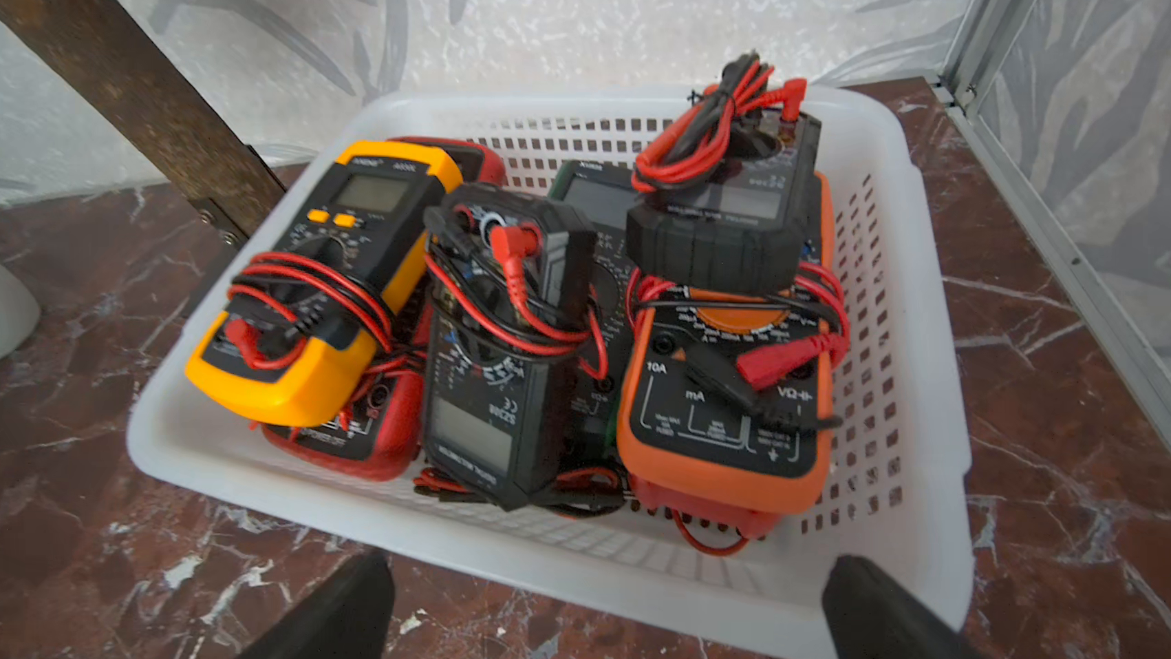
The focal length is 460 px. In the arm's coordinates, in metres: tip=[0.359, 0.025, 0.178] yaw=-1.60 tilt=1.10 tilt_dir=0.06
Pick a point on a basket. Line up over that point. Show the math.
Basket: at (916, 294)
Spot straight below the gripper: (639, 609)
Gap right in the image ≈ 0.118 m
Gap up in the image ≈ 0.103 m
Image right, in the arm's axes = (cos(yaw), sin(yaw)) = (cos(-1.60), sin(-1.60)) = (-0.029, -1.000)
Image up, in the arm's axes = (-sin(yaw), cos(yaw)) = (1.000, -0.029)
Move = gap right × image right + gap up × image up = 0.118 × (-0.029, -1.000) + 0.103 × (1.000, -0.029) = (0.100, -0.121) m
New position = tip + move = (0.359, 0.025) + (0.100, -0.121) = (0.459, -0.096) m
Length of the move = √(0.100² + (-0.121)²) = 0.157 m
Lined up before moving (within 0.02 m)? 0.157 ≥ 0.02, so no
